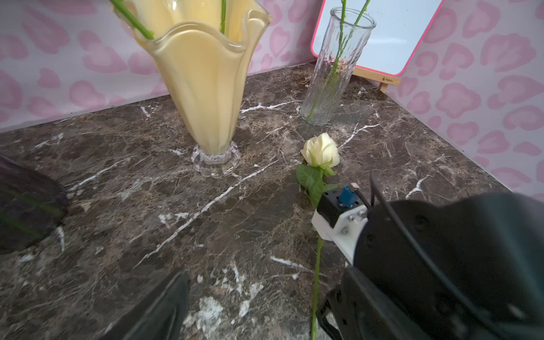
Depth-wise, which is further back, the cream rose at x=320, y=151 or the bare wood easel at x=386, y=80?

It would be the bare wood easel.

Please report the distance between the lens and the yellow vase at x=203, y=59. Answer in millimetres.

174 millimetres, roughly.

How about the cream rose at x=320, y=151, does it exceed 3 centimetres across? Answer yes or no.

yes

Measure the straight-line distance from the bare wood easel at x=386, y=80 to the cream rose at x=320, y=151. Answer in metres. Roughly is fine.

Looks like 0.38 metres.

